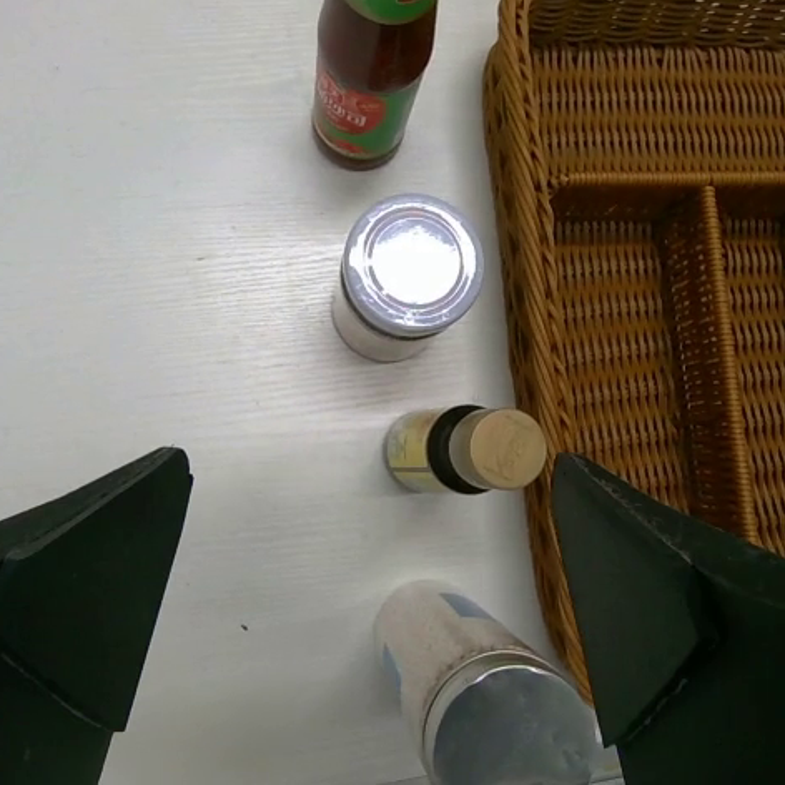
**How far left/right must the TCP travel to sit in line with the wicker tray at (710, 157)? Roughly is fine.**
20 centimetres right

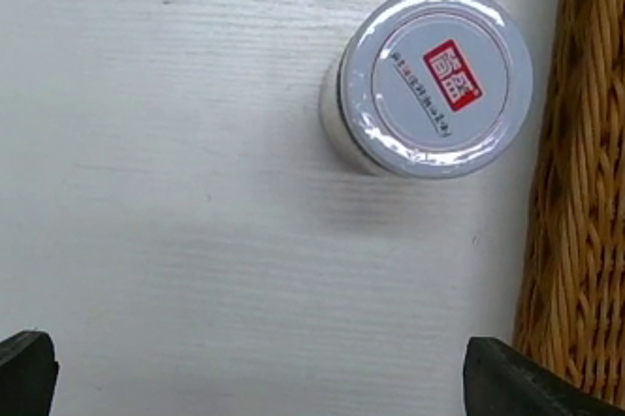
**How far left/right must the TCP travel to sit in line with the white-red-lidded jar? Roughly is fine.**
5 centimetres right

